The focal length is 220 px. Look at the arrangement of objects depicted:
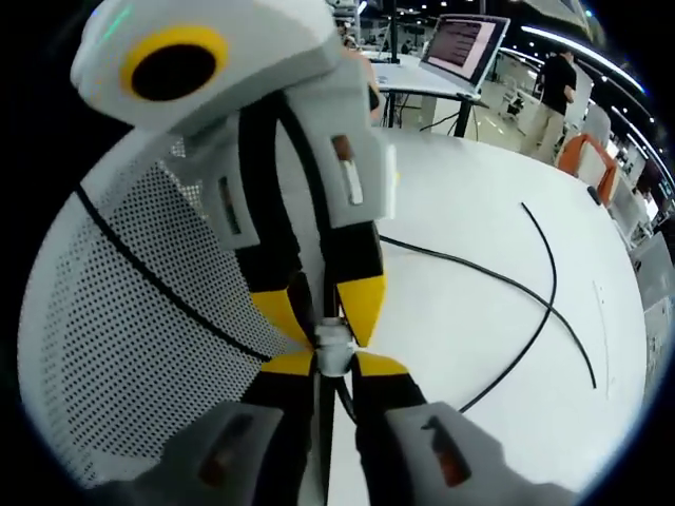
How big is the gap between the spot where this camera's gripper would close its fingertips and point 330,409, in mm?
114

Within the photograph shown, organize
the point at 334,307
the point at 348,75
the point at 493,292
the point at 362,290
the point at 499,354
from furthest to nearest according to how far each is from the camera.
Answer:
the point at 493,292 → the point at 499,354 → the point at 334,307 → the point at 362,290 → the point at 348,75

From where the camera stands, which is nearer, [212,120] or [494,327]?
[212,120]

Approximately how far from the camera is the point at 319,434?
0.17 m

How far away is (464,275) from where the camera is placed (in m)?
0.26

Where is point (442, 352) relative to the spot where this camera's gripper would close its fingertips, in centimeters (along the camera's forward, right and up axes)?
(8.6, 11.2, -4.7)

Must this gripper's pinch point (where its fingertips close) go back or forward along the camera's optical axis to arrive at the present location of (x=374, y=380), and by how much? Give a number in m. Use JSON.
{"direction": "back", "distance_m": 0.048}

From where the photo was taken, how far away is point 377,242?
0.08 m

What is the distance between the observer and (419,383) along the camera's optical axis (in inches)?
7.69

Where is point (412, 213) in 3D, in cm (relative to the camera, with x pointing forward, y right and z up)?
(32.4, 11.4, 6.4)

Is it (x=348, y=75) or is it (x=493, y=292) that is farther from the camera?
(x=493, y=292)

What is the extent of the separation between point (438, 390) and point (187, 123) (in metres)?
0.28

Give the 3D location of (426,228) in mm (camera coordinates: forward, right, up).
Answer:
(308, 129, 40)

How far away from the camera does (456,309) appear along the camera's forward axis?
0.24 m

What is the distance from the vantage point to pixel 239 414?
5.0 cm

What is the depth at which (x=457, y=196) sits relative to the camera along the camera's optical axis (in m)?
0.35

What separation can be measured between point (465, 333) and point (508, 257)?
15.7cm

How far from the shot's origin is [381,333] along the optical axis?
0.23 m

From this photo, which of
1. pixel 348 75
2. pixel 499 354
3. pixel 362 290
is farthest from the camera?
pixel 499 354

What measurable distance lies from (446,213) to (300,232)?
0.759 feet

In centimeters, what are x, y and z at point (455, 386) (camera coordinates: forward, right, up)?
(18.8, 12.8, -14.4)

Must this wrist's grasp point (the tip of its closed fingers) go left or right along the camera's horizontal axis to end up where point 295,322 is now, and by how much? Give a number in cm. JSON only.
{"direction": "left", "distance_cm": 2.5}

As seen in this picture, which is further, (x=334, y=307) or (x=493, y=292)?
(x=493, y=292)

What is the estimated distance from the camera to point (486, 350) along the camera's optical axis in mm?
206

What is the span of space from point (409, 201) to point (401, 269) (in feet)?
0.42

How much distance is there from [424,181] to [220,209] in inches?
14.52

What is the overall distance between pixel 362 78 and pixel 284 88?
0.03 m
